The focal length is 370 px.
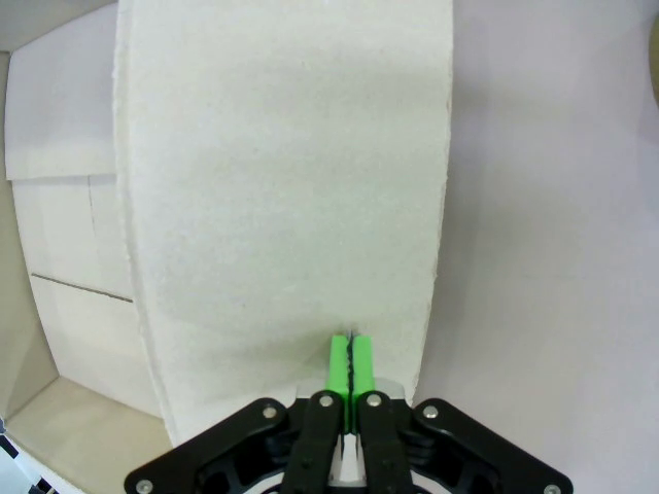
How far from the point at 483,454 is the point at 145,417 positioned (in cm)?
31.7

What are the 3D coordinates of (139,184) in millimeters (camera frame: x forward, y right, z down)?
(106, -62, -23)

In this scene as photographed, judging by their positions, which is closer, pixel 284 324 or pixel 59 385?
pixel 284 324

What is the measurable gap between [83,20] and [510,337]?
14.42 inches

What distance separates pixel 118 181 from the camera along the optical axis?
0.345ft

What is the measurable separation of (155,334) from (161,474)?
0.065m

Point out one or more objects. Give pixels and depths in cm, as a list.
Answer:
- bench [556, 258]: 18.3 cm

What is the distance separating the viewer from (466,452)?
79 mm

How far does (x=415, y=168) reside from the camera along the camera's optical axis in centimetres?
11.2

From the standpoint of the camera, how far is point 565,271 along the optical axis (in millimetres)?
184

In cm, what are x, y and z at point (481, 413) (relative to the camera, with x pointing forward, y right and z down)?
(22.6, 10.5, 10.9)

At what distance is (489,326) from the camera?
20.5 cm

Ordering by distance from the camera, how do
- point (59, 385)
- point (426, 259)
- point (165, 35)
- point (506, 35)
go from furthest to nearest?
point (59, 385) > point (506, 35) > point (426, 259) > point (165, 35)

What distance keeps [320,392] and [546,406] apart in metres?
0.203

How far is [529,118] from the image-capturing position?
0.163 meters

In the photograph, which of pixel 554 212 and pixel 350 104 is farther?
pixel 554 212

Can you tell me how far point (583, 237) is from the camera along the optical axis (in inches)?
6.92

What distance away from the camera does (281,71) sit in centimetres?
9.8
